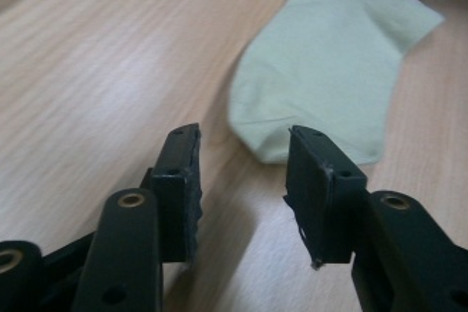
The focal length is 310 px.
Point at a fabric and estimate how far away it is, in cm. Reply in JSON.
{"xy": [315, 79], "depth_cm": 15.1}
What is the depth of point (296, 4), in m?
0.18
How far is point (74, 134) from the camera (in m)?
0.12
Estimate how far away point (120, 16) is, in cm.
14.7
